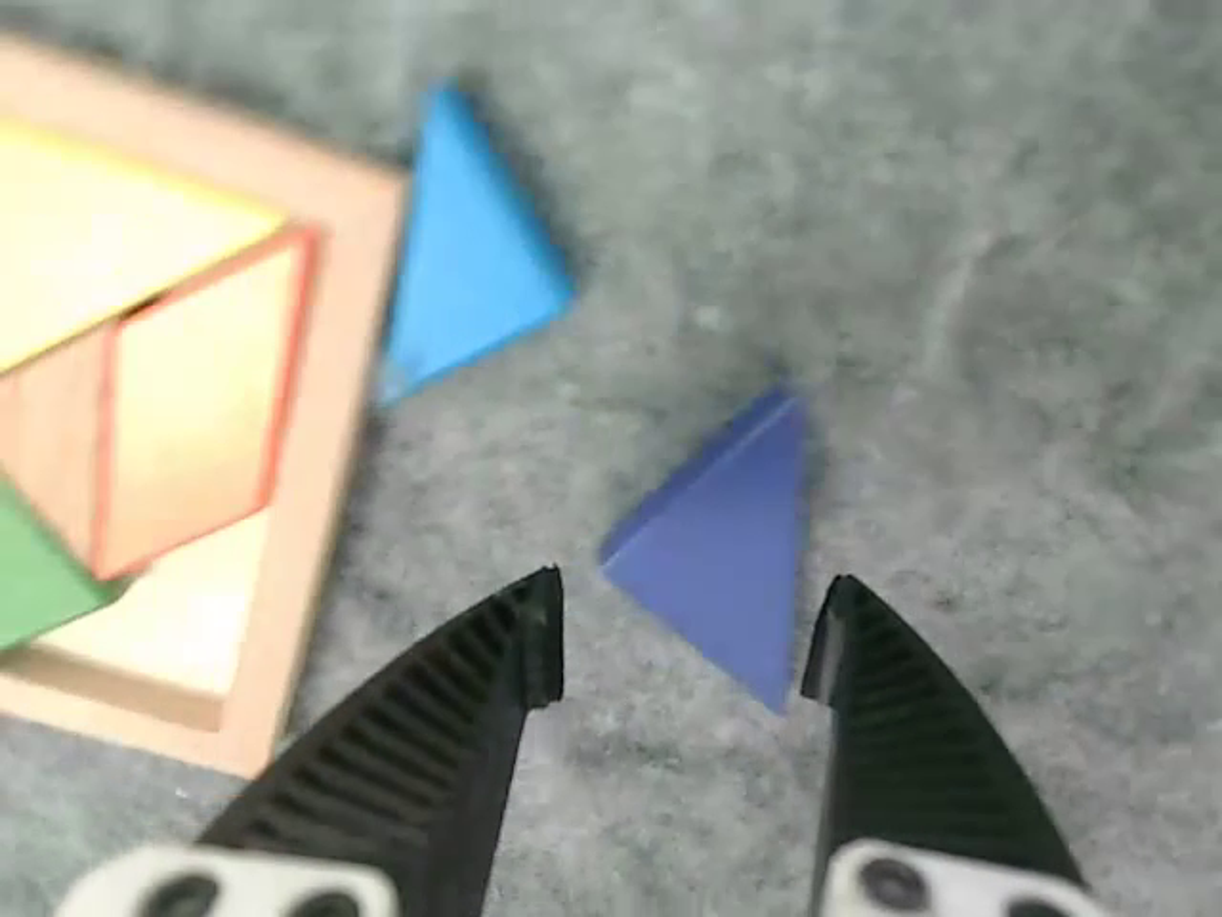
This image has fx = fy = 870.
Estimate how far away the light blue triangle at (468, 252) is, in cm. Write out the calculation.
Real span ≈ 2.4 cm
Edges: (406, 242), (570, 270)
Apparent span = √((570 − 406)² + (270 − 242)²) = 166 px
Depth = focal length × real span / apparent span = 870 × 2.4 / 166 = 12.6 cm
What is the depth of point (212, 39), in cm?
11.9
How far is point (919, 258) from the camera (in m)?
0.128
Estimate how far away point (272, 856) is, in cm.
7.6
